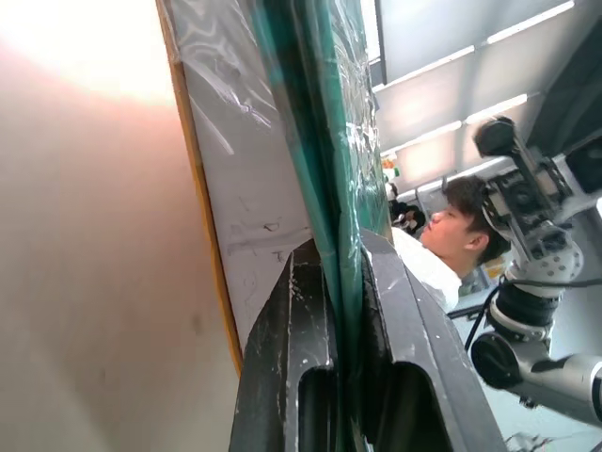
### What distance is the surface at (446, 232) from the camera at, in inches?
Somewhere near 40.7 in.

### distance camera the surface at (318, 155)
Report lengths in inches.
Approximately 2.7 in.

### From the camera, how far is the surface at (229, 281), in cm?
Looks like 11.0 cm.

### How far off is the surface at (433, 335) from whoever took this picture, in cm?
I'd estimate 6.3 cm.

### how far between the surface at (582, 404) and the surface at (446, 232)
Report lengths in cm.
Best guess: 70.8 cm.

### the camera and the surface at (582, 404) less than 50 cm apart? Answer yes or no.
Yes.

